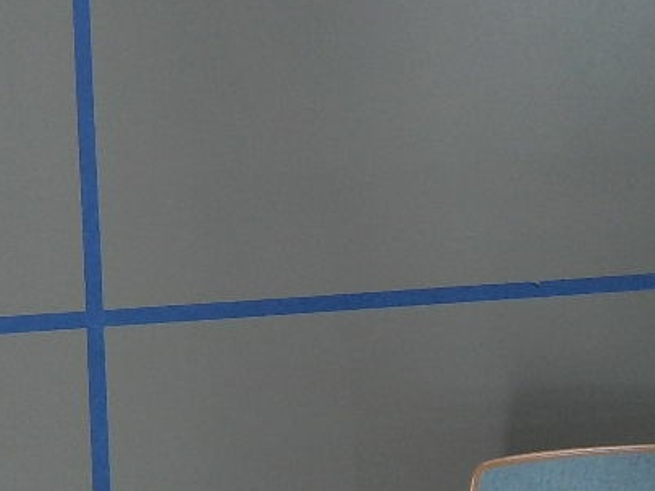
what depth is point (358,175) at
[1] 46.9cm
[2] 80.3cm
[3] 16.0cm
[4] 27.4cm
[1]
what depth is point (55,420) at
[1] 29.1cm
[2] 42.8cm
[2]
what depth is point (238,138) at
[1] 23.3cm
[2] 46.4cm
[2]
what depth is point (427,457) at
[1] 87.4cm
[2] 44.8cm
[2]
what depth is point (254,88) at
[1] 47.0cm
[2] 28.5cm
[1]
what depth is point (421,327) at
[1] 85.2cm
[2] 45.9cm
[2]
